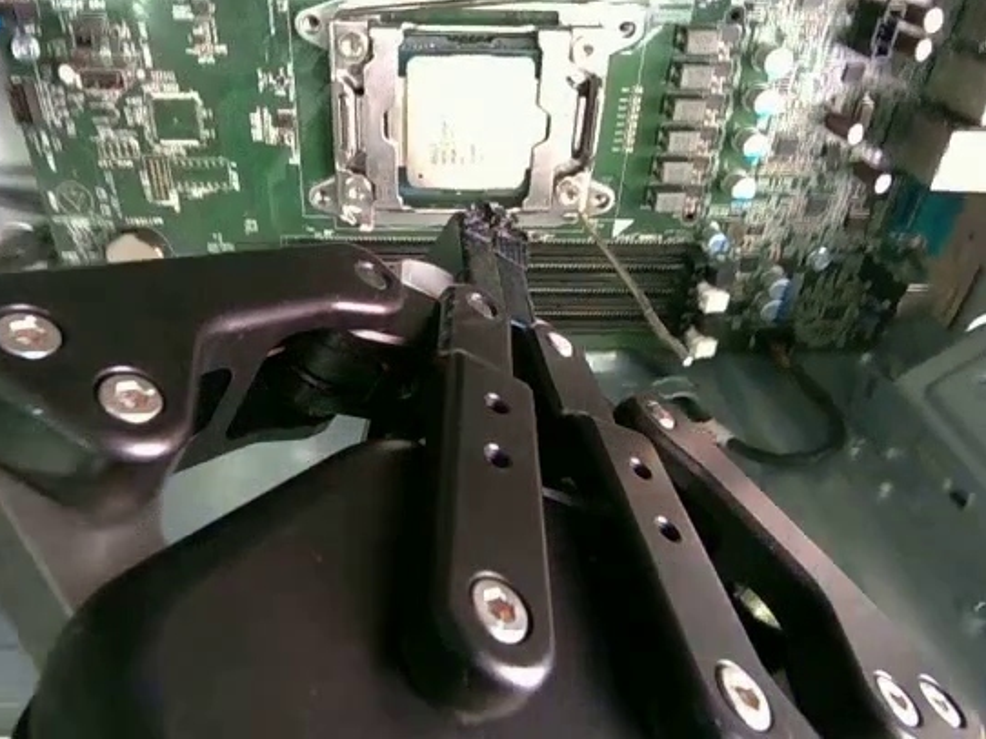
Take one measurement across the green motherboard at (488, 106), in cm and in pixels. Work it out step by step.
Physical size ≈ 27.8 cm
Opposite edges: (11, 106), (895, 106)
Size in the image = 895 - 11 = 884 px
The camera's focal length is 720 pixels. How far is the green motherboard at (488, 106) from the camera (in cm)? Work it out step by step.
Depth = focal length × physical size / size in the image = 720 × 27.8 / 884 = 22.6 cm
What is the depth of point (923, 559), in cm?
19.8
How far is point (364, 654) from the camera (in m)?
0.062
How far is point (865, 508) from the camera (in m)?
0.215
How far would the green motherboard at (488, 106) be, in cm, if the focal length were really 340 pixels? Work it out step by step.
Depth = focal length × physical size / size in the image = 340 × 27.8 / 884 = 10.7 cm
